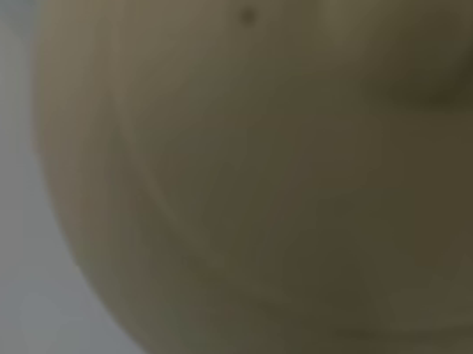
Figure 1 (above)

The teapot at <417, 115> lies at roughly 11 cm from the camera.
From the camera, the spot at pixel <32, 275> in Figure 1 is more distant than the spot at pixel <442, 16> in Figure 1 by 21 cm.
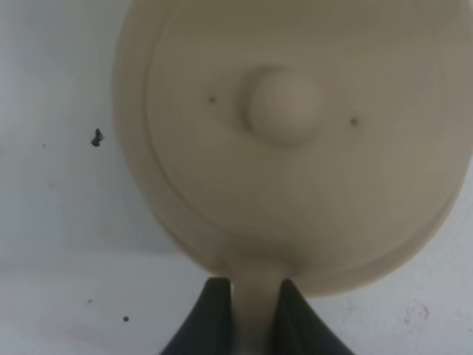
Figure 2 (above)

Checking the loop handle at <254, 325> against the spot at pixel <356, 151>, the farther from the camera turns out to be the spot at pixel <356, 151>.
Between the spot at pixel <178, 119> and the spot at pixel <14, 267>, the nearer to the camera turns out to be the spot at pixel <178, 119>.
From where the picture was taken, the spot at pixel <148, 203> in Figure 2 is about 16 cm away.
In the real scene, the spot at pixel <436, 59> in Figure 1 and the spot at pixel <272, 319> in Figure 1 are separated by 3 cm, point to point.
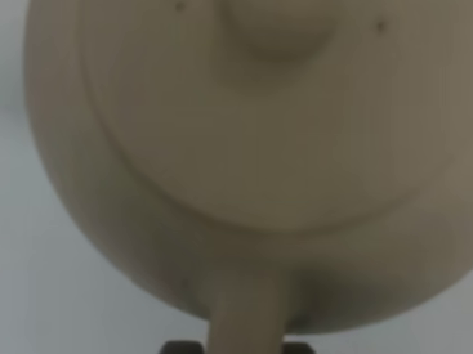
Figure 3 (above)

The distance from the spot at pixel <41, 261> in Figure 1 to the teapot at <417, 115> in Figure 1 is 23 cm.
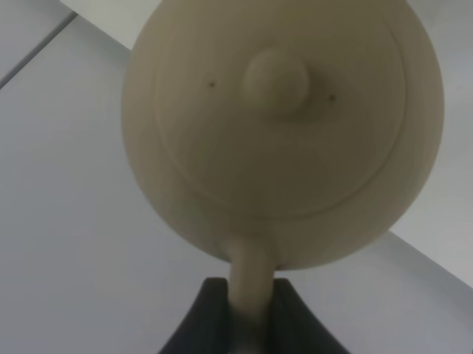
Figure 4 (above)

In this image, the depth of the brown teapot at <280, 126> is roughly 11 cm.
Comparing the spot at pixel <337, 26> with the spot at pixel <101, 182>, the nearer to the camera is the spot at pixel <337, 26>.
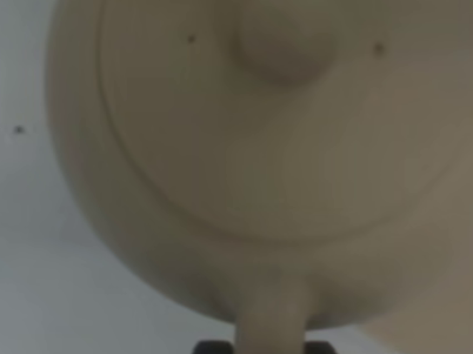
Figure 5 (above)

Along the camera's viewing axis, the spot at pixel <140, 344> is 23 cm out.
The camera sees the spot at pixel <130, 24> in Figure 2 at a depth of 14 cm.
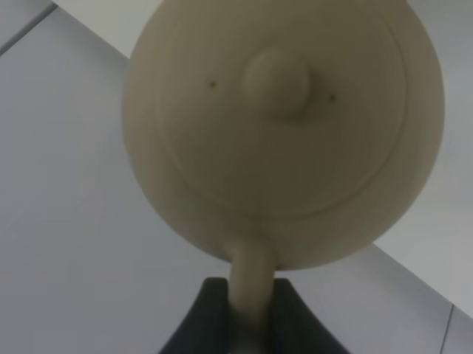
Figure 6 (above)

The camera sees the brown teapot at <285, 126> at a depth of 10 cm.
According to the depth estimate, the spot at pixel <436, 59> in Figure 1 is 10 cm from the camera.
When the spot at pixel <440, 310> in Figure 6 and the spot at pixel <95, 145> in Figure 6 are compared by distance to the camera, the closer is the spot at pixel <95, 145> in Figure 6.
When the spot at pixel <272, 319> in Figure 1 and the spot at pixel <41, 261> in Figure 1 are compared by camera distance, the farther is the spot at pixel <41, 261> in Figure 1.
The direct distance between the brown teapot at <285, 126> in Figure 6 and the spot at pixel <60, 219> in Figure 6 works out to 22 cm.
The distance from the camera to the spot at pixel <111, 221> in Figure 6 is 30 cm.
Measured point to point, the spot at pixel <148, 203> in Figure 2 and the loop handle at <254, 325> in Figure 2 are 7 cm apart.
